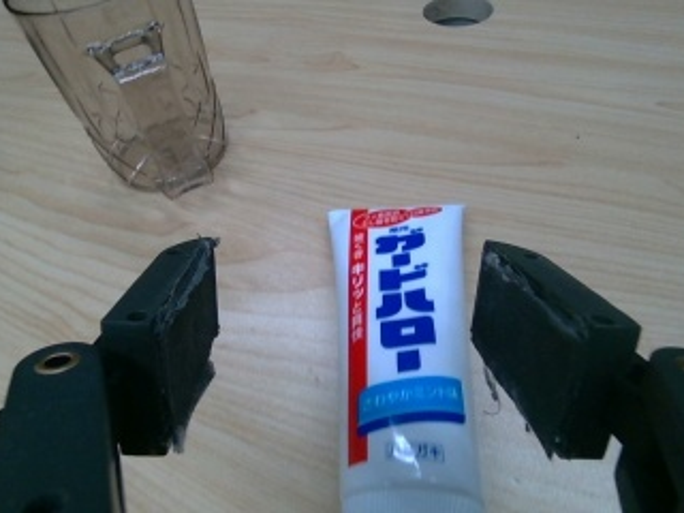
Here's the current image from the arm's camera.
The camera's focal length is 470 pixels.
Q: What's the z-distance of the tube near (402,353) from the camera?
A: 14.5cm
Q: What's the z-distance of the mug near (129,90) from the camera?
A: 20.1cm
Q: What's the z-distance of point (88,178) from the camera?
A: 26.4cm
Q: What's the z-distance of point (5,336) from the camera?
A: 20.0cm
Q: What's the z-distance of point (24,180) from the camera?
A: 26.8cm
Q: What's the z-distance of point (302,475) from the camera?
A: 15.6cm
Q: Which of these two is further from the camera: point (71,407), point (665,234)?
A: point (665,234)
Q: So how far away from us is point (362,469) in this picture?
A: 12.4cm
